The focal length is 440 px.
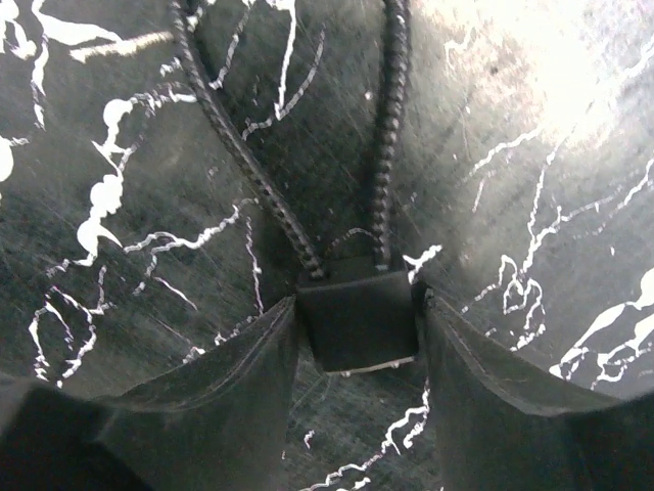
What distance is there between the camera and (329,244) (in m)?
0.144

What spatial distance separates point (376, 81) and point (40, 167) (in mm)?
106

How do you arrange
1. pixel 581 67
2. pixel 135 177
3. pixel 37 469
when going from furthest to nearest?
pixel 135 177 → pixel 581 67 → pixel 37 469

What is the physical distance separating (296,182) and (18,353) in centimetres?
12.6

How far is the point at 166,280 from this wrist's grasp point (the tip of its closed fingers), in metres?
0.067

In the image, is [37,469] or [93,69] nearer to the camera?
[37,469]

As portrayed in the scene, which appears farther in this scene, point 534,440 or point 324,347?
point 324,347

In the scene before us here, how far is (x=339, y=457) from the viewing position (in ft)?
0.592

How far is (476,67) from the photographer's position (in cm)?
11.8

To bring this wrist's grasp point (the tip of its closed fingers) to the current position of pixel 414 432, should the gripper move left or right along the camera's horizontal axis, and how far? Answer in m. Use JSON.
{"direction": "right", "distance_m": 0.023}

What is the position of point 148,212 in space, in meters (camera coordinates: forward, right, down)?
(0.146, -0.056, -0.010)

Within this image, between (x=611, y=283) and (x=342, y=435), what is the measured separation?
0.375 feet

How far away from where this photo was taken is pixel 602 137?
12.1 centimetres

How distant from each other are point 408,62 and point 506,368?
0.083 meters

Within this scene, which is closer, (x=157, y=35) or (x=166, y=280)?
(x=157, y=35)

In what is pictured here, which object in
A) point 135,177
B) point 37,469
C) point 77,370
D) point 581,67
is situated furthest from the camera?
point 77,370

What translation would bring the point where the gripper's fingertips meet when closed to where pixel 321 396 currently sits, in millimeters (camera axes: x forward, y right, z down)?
(20, -13, 37)

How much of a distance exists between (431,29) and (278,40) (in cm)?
4.1

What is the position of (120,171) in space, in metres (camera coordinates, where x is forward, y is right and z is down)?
(0.141, -0.063, -0.023)

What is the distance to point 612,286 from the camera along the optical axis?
13.9 centimetres

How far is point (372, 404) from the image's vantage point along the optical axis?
0.168m

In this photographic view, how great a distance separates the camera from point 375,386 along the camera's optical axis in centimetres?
16.4

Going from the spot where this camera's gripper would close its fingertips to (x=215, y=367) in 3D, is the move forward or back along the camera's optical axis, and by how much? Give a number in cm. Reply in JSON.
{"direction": "back", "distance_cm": 6.0}

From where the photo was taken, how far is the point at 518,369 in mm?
83

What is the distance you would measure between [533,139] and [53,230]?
0.154 m

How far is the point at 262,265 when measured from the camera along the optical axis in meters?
0.149

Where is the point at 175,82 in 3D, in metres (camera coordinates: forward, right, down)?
(0.129, -0.042, -0.046)
